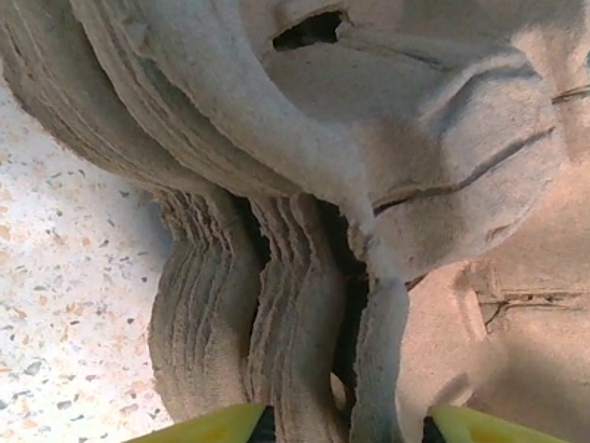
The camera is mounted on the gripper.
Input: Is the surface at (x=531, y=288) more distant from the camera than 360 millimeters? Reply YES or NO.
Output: NO
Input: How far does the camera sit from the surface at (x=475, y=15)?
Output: Approx. 120 millimeters
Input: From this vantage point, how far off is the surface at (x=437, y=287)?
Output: Approx. 149 millimeters
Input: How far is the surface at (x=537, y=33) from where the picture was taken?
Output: Approx. 115 millimeters
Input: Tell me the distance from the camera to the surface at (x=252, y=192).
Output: Approx. 94 millimeters
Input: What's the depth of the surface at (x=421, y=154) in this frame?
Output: Approx. 93 millimeters
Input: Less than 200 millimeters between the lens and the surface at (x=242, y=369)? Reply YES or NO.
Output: YES
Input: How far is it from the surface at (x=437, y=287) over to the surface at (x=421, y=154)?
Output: Approx. 65 millimeters
